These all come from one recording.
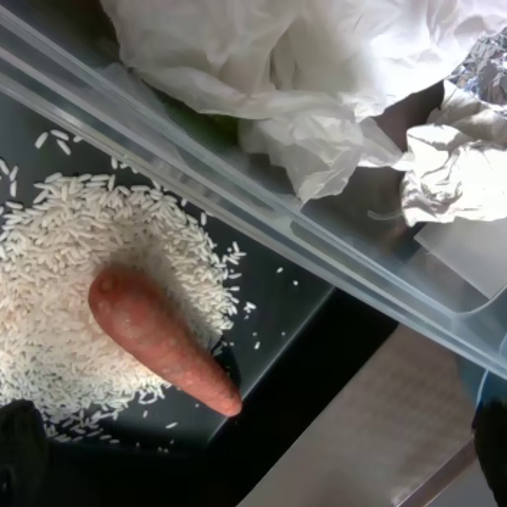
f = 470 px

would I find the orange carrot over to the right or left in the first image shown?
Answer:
left
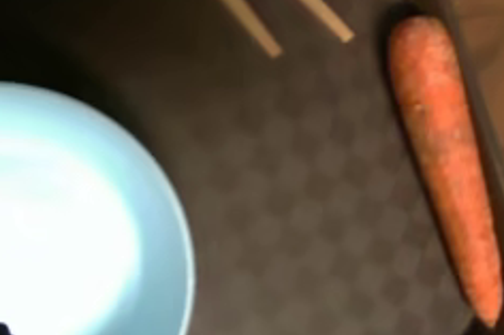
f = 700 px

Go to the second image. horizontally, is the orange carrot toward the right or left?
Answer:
right
